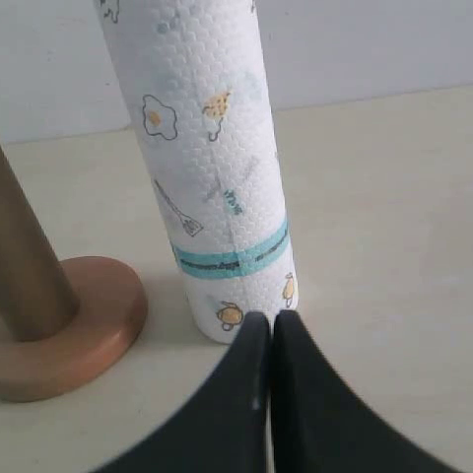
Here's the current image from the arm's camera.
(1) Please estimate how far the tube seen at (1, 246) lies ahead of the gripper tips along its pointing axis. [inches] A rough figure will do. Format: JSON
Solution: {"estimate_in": 7}
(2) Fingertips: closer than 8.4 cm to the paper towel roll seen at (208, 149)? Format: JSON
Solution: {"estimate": false}
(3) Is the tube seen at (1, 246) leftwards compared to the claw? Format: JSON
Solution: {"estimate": true}
